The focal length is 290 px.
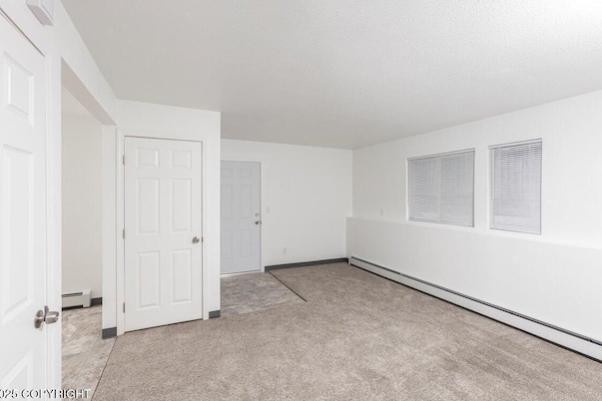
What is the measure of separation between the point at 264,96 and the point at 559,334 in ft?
12.2

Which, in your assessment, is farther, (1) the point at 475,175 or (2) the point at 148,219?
(1) the point at 475,175

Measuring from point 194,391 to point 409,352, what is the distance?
1867 millimetres

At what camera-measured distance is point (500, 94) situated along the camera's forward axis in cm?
278

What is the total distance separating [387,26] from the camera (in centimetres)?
168

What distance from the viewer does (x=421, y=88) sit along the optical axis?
8.71 feet

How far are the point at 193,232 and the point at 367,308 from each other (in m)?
2.35

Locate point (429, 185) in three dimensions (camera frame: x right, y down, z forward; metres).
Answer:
(2.00, -0.24, 4.53)

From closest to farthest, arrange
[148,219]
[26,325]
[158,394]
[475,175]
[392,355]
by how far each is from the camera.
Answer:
[26,325] < [158,394] < [392,355] < [148,219] < [475,175]

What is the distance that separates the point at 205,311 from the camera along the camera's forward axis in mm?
3360

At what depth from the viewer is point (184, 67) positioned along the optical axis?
2.25 m

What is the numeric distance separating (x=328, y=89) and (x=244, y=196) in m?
3.09

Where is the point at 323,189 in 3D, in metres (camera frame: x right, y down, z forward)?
(0.48, -0.24, 6.06)

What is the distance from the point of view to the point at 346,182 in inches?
248

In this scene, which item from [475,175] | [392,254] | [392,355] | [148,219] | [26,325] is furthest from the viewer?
[392,254]

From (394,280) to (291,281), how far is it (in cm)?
173

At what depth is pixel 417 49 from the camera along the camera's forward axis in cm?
195

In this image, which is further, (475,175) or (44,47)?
(475,175)

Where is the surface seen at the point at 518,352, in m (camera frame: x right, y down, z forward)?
(2.00, 1.40, 2.69)

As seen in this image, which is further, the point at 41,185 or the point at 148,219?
the point at 148,219

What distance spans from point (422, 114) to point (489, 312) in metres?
2.47

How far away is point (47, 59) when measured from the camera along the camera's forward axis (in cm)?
135

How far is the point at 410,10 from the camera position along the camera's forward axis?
154 cm
